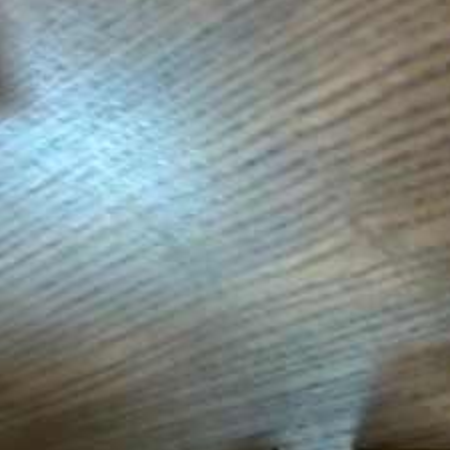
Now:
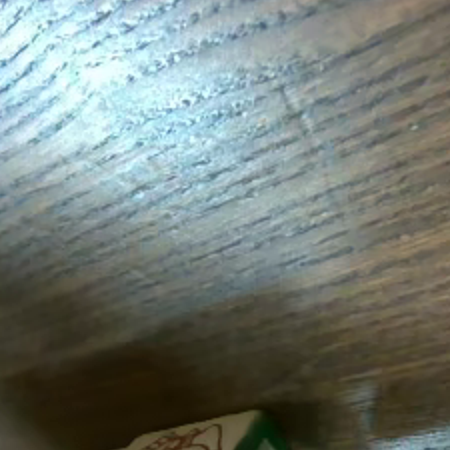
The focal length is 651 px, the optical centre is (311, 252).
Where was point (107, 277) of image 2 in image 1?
[337, 377]
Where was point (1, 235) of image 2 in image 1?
[239, 340]
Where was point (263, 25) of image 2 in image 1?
out of view
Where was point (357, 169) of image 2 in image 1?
out of view
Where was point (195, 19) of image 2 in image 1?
out of view
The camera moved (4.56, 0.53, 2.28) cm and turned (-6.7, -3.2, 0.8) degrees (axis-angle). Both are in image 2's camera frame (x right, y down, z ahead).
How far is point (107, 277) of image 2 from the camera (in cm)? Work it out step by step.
In image 1: (337, 377)
Lens distortion: small
With the camera's turn undone = (337, 377) rotated by (6.7, 3.2, -0.8) degrees = (374, 299)
Shift in x = 374 - 107 = 267 px
Pixels from centre = 374 - 311 = 63 px
Depth = (focal length * move right - pixels from centre * move ahead) / shift = (651 * 4.56 - 63 * 2.28) / 267 = (2968.56 - 143.64) / 267 = 2824.92 / 267 = 10.6 cm
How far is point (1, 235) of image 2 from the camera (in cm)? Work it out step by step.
In image 1: (239, 340)
Lens distortion: small
With the camera's turn undone = (239, 340) rotated by (6.7, 3.2, -0.8) degrees = (277, 264)
Shift in x = 277 - 1 = 276 px
Pixels from centre = 277 - 311 = -34 px
Depth = (focal length * move right - pixels from centre * move ahead) / shift = (651 * 4.56 - (-34) * 2.28) / 276 = (2968.56 - (-77.52)) / 276 = 3046.08 / 276 = 11.0 cm
